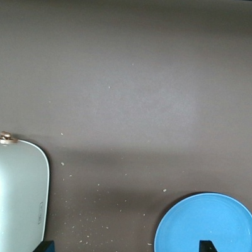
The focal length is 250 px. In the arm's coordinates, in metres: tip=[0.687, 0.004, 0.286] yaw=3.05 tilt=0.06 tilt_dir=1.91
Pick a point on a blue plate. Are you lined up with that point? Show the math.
Blue plate: pixel (202, 217)
Going straight down, the gripper lands at: (133, 164)
Error right in the image ~ 0.128 m
Error up in the image ~ -0.104 m
Image right, in the arm's axes = (cos(yaw), sin(yaw)) = (cos(3.05), sin(3.05)) = (-0.996, 0.091)
Image up, in the arm's axes = (-sin(yaw), cos(yaw)) = (-0.091, -0.996)
Move = error right * image right + error up * image up = 0.128 * (-0.996, 0.091) + (-0.104) * (-0.091, -0.996) = (-0.118, 0.115) m
Goal = tip + move = (0.687, 0.004) + (-0.118, 0.115) = (0.569, 0.119) m
Distance to move = sqrt((-0.118)**2 + 0.115**2) = 0.165 m
Lined up (within 0.02 m)? 0.165 >= 0.02, so no
